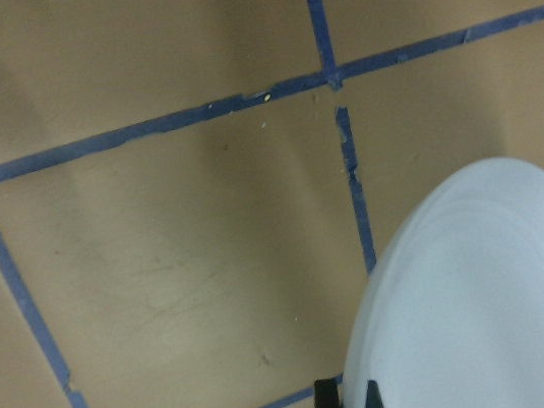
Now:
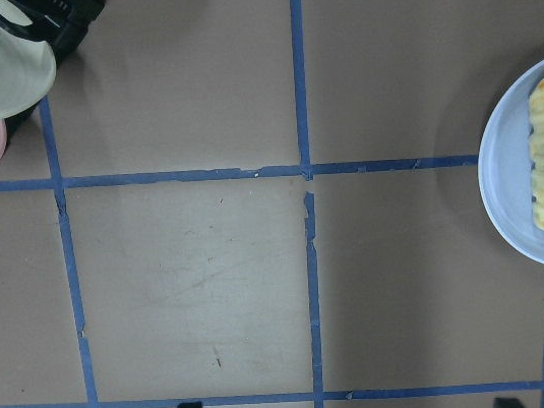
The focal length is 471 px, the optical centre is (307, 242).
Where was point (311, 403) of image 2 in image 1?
hidden
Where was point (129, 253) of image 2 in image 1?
[109, 257]
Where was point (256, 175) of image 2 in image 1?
[267, 98]
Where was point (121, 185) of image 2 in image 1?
[68, 160]
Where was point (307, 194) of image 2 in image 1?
[338, 110]
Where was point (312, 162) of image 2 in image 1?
[338, 62]
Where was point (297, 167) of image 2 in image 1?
[319, 74]
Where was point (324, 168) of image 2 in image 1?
[355, 67]
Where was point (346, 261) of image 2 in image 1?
[400, 188]
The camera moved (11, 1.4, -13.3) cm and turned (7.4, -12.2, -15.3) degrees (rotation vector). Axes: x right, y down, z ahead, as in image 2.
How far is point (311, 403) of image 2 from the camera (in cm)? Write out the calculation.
Match in image 1: hidden, so can't triangulate
Depth by eye ≈ 50.7 cm
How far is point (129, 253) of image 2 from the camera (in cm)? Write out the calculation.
Match in image 1: (109, 257)
Lens distortion: small
With the camera's turn undone = (109, 257) rotated by (-7.4, 12.2, 15.3) degrees = (212, 278)
Shift in x = 212 - 129 = 83 px
Pixels from centre = 212 - 307 = -95 px
Depth = (focal length · move right - pixels from centre · move ahead) / shift = (471 · 11 - (-95) · (-13.3)) / 83 = (5181 - 1263.5) / 83 = 3917.5 / 83 = 47.2 cm
